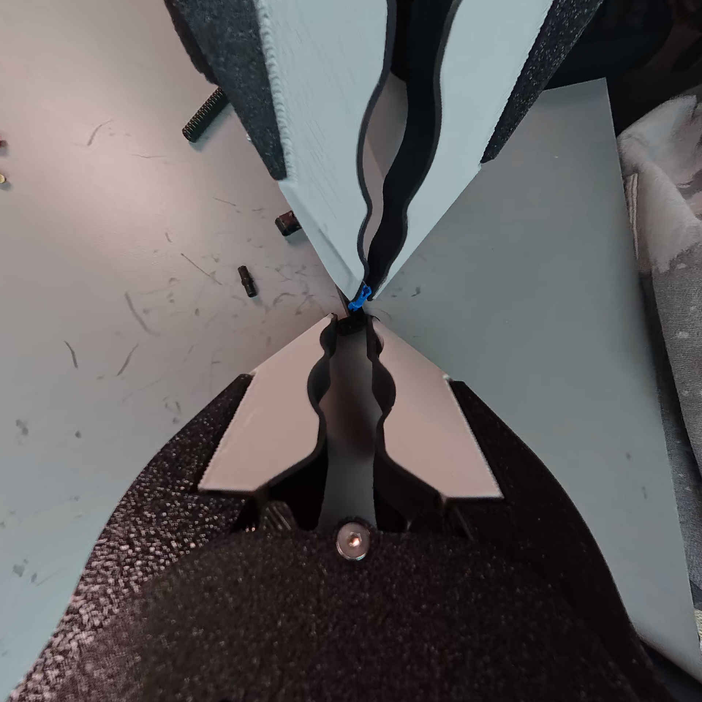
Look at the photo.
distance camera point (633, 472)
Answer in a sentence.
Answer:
Point (633, 472) lies at roughly 15.2 cm from the camera.
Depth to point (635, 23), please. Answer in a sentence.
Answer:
The depth of point (635, 23) is 19.8 cm.
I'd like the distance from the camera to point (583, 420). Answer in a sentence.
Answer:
In camera coordinates, point (583, 420) has a depth of 15.5 cm.
